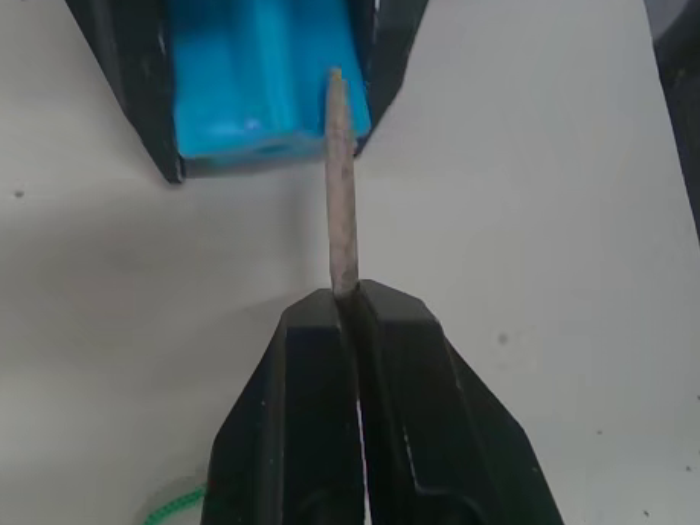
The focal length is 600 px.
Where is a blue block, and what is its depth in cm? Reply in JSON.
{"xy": [260, 26], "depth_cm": 9.0}
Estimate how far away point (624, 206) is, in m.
0.127
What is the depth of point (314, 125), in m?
0.096
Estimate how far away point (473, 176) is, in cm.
12.2
